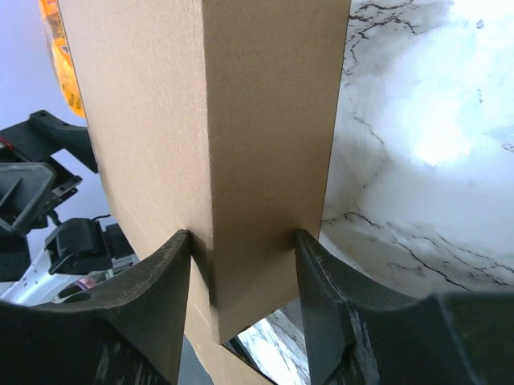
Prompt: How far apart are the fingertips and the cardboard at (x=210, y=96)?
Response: 3.0 inches

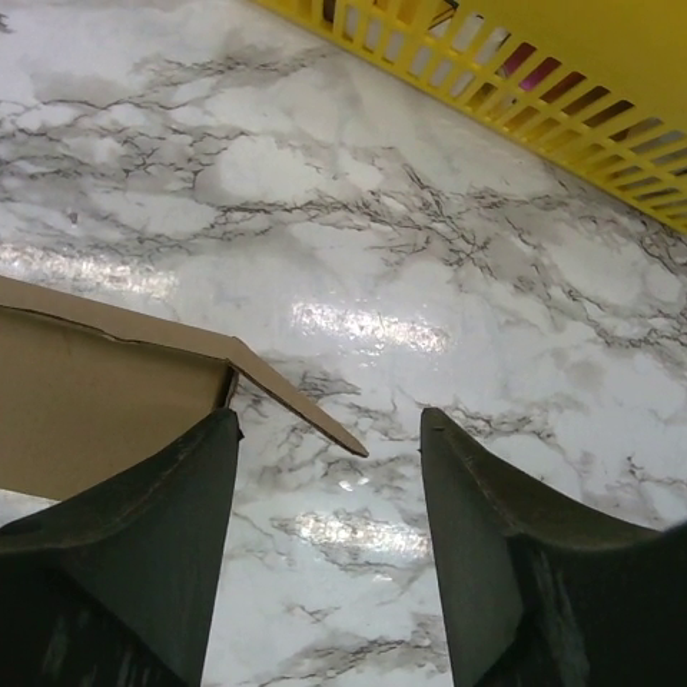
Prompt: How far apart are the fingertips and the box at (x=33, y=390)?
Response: 3.7 inches

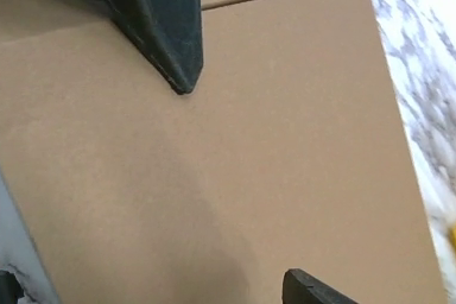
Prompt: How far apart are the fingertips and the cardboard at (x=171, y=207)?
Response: 1.0 inches

